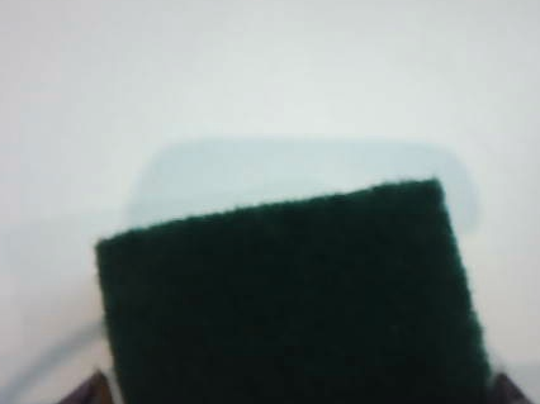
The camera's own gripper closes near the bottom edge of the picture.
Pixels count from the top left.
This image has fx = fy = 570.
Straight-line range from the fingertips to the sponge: 0.5 inches.
